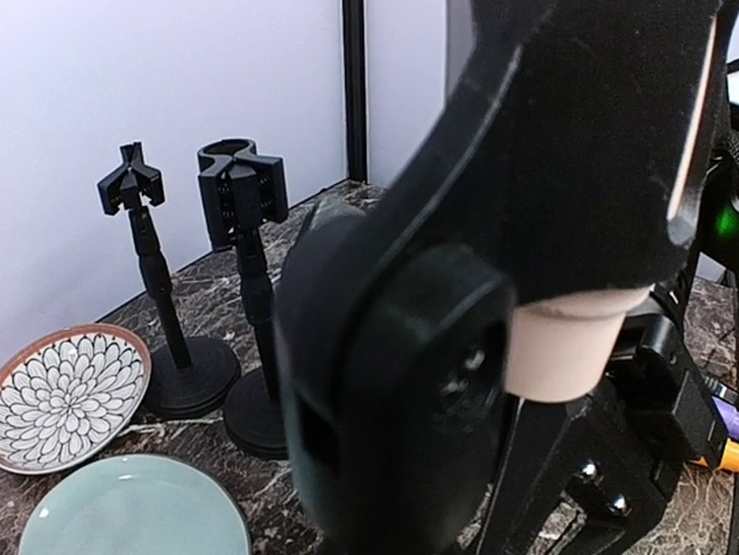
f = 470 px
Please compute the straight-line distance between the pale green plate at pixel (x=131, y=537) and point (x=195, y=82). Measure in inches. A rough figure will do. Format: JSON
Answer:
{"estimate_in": 22}
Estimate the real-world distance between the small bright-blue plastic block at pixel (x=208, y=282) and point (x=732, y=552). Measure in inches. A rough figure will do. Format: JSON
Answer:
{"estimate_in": null}
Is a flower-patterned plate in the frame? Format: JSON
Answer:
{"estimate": true}
